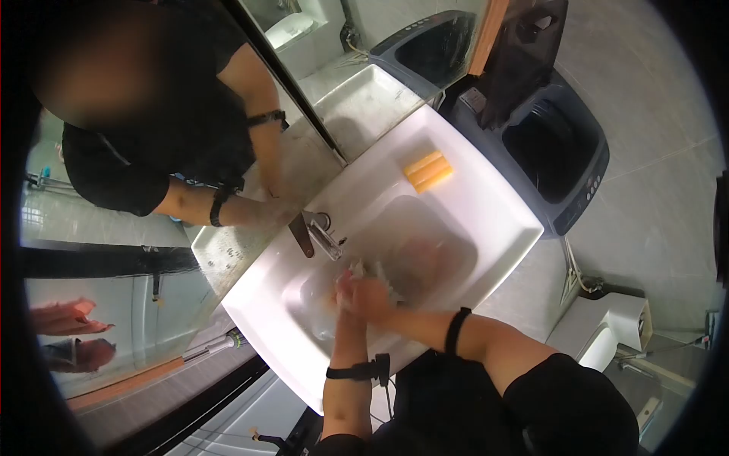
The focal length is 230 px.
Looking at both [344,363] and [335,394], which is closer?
[335,394]

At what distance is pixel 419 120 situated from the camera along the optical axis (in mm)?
546

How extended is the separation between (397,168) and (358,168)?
0.312 ft

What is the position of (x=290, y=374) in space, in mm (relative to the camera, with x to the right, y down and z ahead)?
(-251, 420, 544)

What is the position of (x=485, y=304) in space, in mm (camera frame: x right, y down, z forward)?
(659, 461, 1253)

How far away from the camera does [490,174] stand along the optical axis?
1.690 feet

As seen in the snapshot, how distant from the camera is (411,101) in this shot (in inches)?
21.38

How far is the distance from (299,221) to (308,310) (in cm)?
32.2

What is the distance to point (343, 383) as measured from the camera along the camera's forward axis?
0.358m

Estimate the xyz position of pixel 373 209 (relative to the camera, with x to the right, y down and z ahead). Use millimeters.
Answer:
(-7, -49, 593)

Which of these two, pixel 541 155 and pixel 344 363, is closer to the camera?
pixel 344 363

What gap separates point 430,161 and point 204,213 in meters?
0.540

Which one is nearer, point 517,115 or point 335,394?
point 335,394

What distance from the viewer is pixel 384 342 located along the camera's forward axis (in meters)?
0.577

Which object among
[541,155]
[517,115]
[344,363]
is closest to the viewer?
[344,363]

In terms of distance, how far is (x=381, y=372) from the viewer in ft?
1.315

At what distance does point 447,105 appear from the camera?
1.703ft

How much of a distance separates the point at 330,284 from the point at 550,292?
1.455 metres

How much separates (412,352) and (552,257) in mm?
1316

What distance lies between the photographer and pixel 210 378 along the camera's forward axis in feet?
2.632

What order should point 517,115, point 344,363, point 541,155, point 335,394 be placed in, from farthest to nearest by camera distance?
point 541,155 → point 517,115 → point 344,363 → point 335,394

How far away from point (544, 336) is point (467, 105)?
1.512 meters

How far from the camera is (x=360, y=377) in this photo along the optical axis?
37.8 centimetres
